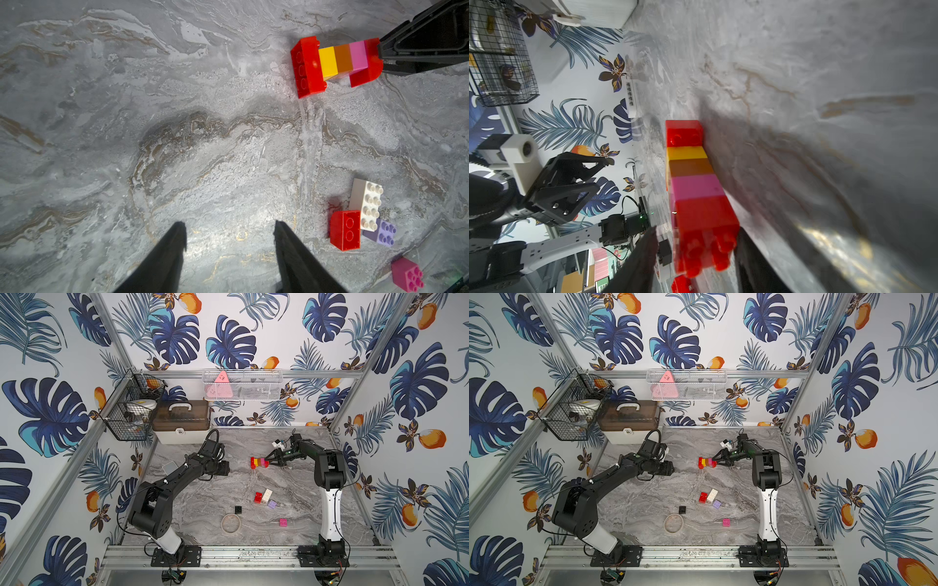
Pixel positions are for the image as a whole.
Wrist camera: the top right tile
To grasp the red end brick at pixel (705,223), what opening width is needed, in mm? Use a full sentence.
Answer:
The red end brick at pixel (705,223) is approximately 31 millimeters in width.
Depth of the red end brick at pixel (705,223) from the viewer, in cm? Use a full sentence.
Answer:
Seen from the camera, the red end brick at pixel (705,223) lies at a depth of 8.2 centimeters.
